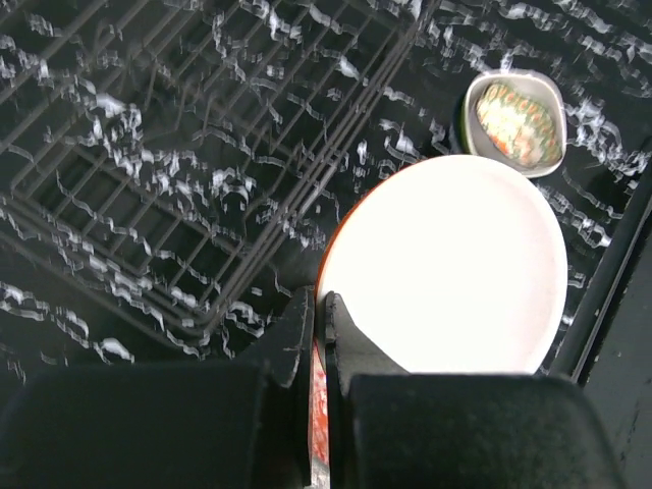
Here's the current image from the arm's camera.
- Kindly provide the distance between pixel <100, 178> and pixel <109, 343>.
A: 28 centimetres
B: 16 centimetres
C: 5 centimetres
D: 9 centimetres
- B: 16 centimetres
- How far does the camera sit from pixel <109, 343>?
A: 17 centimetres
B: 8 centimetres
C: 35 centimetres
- C: 35 centimetres
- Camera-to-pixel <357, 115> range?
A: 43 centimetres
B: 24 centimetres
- A: 43 centimetres
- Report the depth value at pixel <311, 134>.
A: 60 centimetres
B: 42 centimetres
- B: 42 centimetres
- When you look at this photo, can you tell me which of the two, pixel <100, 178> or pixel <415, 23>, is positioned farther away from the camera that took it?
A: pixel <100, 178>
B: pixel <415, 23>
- B: pixel <415, 23>
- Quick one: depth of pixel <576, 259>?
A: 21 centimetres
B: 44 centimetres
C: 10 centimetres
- B: 44 centimetres
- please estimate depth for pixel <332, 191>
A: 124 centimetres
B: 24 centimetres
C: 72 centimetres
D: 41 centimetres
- D: 41 centimetres
